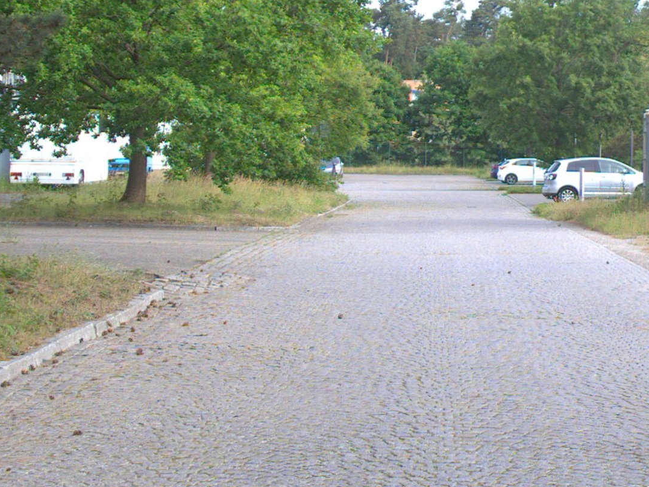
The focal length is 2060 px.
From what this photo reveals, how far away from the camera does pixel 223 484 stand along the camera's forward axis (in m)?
9.85

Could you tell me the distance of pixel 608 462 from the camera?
10.5 metres

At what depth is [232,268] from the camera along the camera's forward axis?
93.4 ft

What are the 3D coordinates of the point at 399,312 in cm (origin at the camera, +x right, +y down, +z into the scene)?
(75, 68, 2045)

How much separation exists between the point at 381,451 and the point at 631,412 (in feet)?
7.57

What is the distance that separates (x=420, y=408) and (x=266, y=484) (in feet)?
9.58

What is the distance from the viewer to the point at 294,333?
59.9ft

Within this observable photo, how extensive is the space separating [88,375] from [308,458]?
4588mm

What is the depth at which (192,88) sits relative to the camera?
40851 mm

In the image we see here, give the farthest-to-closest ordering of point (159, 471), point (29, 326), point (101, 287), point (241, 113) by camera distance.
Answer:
point (241, 113) → point (101, 287) → point (29, 326) → point (159, 471)

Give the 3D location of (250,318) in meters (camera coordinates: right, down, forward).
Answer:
(-0.70, 0.71, 19.70)

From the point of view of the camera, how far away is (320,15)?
44847 millimetres

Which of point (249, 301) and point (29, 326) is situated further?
point (249, 301)

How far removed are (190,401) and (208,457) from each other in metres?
2.57

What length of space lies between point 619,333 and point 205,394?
591 centimetres

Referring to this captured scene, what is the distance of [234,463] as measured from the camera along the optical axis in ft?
34.5

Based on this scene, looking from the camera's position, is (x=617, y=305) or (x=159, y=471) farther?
(x=617, y=305)

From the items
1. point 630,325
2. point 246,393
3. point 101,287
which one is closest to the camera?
point 246,393

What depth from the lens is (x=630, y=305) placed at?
2141 cm

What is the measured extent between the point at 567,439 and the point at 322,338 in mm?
6390

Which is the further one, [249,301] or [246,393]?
[249,301]

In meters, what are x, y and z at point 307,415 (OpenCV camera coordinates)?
(-0.10, 1.01, 12.32)

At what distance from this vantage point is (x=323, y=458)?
1065 cm
